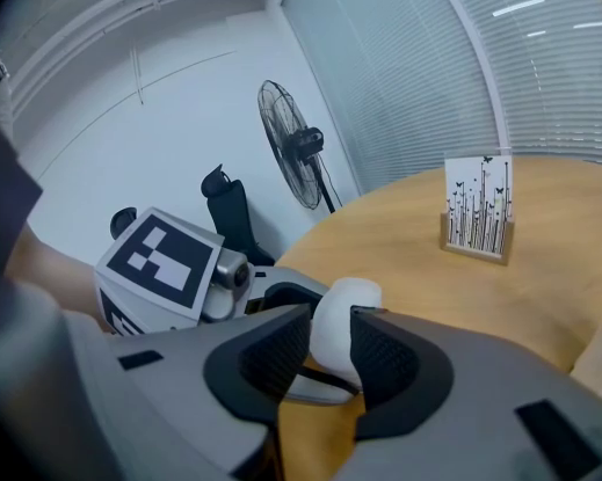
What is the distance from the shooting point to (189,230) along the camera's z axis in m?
0.130

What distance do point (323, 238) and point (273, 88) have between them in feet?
2.435

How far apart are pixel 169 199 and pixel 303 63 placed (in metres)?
1.609

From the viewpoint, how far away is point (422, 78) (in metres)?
0.442

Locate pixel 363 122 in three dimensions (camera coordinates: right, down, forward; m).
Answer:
(0.390, -0.769, 0.931)

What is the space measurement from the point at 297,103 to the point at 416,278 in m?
1.541

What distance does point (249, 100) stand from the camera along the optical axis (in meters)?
1.184

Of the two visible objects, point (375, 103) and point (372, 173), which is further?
point (372, 173)

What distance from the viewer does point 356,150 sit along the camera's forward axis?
1166 mm

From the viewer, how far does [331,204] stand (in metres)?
1.135

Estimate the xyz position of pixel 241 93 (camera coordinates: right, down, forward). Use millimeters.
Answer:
(-543, -1201, 1154)

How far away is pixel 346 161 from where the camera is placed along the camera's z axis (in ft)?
4.441

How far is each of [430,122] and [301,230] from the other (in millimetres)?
1308

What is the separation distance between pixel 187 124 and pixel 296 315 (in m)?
1.715

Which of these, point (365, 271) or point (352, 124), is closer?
point (365, 271)

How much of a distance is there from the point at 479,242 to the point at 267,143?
1517 mm

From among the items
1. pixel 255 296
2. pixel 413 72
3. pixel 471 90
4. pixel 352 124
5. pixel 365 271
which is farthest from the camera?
pixel 352 124

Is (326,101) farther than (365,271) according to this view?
Yes

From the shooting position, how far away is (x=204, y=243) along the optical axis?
0.131 metres

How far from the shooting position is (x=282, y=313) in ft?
0.325

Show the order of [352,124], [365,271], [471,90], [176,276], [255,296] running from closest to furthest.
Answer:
1. [176,276]
2. [255,296]
3. [365,271]
4. [471,90]
5. [352,124]

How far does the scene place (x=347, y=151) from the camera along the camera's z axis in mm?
1281

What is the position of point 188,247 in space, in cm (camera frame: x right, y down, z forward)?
(-8.1, 0.6, 11.9)
